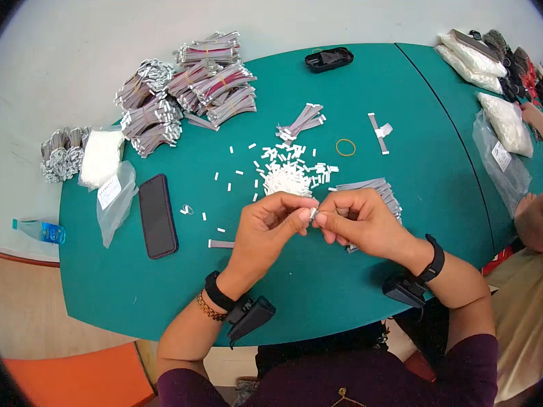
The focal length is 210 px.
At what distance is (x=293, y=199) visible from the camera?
0.768 ft

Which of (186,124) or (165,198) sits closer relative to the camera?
(165,198)

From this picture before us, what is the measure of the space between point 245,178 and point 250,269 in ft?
0.566

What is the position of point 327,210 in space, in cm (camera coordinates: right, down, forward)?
(6.3, 0.8, 23.3)

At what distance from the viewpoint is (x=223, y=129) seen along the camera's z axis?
1.274 ft

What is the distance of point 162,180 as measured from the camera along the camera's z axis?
0.376m

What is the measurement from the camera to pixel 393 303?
25.6cm

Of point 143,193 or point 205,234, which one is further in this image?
point 143,193

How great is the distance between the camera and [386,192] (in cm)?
29.0

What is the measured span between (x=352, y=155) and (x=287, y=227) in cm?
19.3

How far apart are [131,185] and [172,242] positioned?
5.14 inches

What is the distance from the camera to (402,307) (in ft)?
0.840

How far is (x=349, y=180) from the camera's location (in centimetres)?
32.4

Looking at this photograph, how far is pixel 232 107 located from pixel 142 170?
245 mm

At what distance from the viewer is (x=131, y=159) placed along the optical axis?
1.393 ft

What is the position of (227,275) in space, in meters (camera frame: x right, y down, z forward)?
(-0.053, 0.087, 0.237)

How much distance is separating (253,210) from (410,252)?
189mm

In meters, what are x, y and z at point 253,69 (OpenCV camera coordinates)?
(-0.045, -0.319, 0.421)

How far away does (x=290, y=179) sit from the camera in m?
0.332

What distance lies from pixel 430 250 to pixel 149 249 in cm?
45.8
